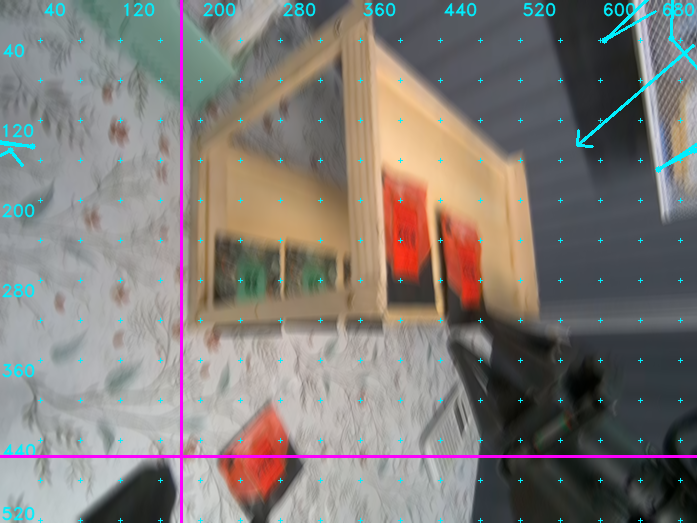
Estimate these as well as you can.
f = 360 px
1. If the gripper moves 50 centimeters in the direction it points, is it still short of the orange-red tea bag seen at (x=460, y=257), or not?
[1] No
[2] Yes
[1]
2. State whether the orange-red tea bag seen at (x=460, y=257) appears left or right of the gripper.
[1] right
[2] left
[1]
